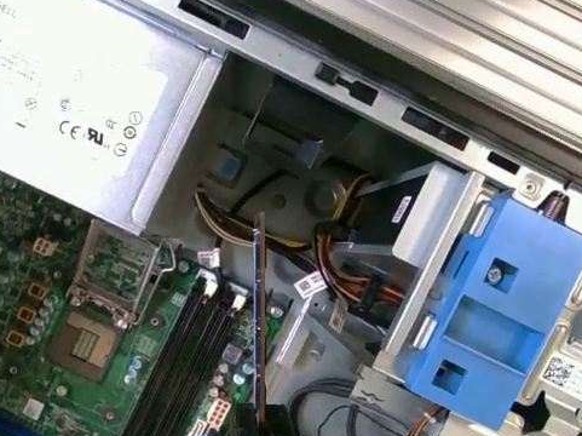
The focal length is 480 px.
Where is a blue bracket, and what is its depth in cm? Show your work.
Location: (510, 277)
Edge pixels: (445, 407), (539, 216)
Apparent span = √((539 − 445)² + (407 − 216)²) = 213 px
True span ≈ 8.1 cm
Depth = focal length × true span ÷ apparent span = 480 × 8.1 ÷ 213 = 18.3 cm
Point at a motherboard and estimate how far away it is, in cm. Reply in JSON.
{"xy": [69, 348], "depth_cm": 33.3}
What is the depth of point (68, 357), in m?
0.334
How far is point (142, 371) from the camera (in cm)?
33.7
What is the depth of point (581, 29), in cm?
33.8
